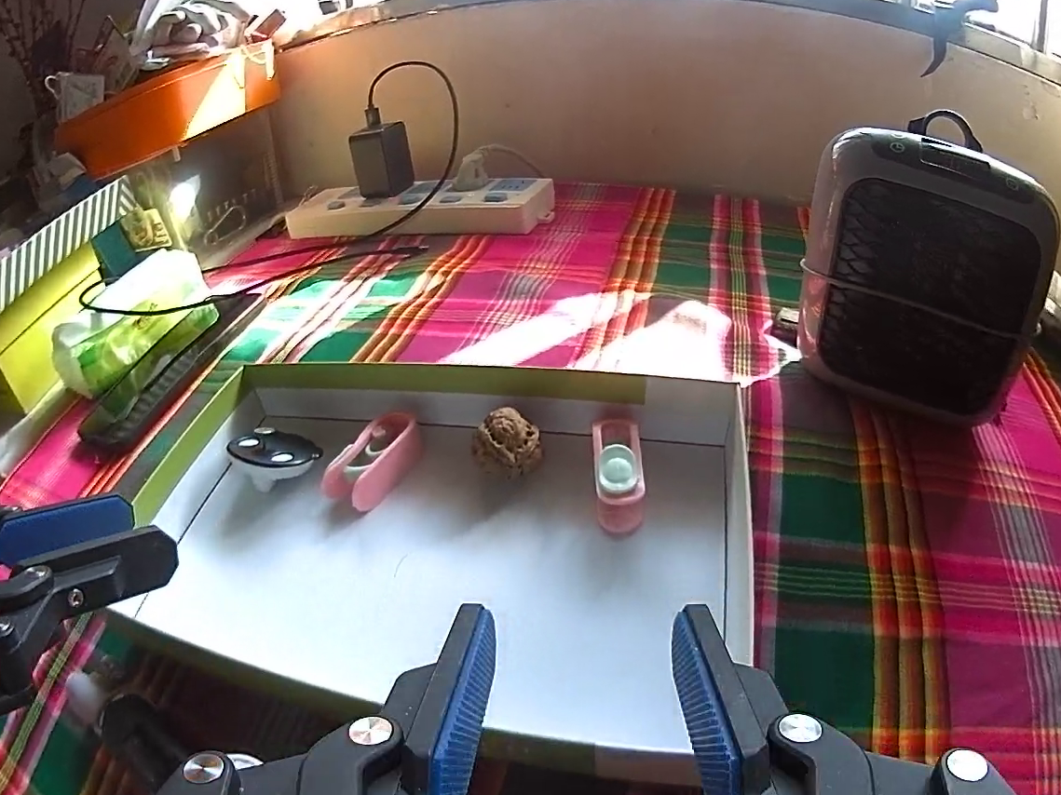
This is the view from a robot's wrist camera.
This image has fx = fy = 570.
**Question:** Does the walnut have a width larger than 60 mm?
A. No
B. Yes
**Answer:** A. No

**Question:** I'm trying to figure out the layout here. Is the walnut on the left or the right of the small heater in the photo?
A. left
B. right
**Answer:** A. left

**Question:** In this photo, with respect to the small heater, does the white power strip appear left or right?
A. left
B. right
**Answer:** A. left

**Question:** To be at the white power strip, must the walnut go farther from the camera or closer to it?
A. farther
B. closer
**Answer:** A. farther

